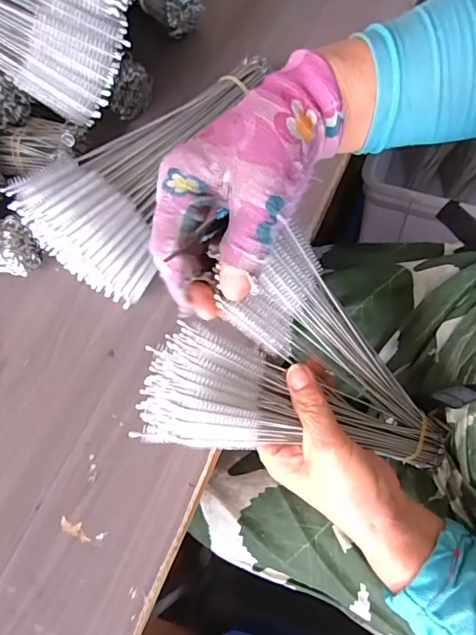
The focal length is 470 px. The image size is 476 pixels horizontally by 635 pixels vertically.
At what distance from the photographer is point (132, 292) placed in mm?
378

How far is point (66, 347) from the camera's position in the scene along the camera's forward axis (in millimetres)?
386

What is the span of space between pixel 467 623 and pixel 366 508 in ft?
0.293

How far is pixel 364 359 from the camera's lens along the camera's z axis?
33.3cm

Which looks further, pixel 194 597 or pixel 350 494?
pixel 194 597

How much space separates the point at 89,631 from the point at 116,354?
0.194 metres

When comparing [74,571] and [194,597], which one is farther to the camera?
[194,597]

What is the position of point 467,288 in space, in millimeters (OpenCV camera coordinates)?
(206, -20, 399)

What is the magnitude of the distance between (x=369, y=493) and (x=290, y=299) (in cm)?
13.0

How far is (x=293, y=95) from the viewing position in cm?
25.5

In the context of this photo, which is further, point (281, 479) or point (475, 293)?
point (475, 293)

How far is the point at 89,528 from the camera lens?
323 millimetres

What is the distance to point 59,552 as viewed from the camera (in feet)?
1.044

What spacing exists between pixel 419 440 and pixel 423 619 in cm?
13.5

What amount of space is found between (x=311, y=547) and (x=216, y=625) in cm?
62.9

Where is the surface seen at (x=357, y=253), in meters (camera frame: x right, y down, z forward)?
(0.133, -0.062, 0.502)

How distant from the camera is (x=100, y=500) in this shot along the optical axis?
1.085ft

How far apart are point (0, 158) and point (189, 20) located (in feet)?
0.768

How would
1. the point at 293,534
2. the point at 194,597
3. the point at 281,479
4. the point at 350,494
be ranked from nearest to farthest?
the point at 350,494 → the point at 281,479 → the point at 293,534 → the point at 194,597

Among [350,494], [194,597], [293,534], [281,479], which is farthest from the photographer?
[194,597]

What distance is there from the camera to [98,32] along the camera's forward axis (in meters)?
0.377

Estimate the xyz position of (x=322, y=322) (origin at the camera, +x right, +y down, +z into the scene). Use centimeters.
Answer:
(6.1, 0.7, 31.5)

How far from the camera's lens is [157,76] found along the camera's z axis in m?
0.482
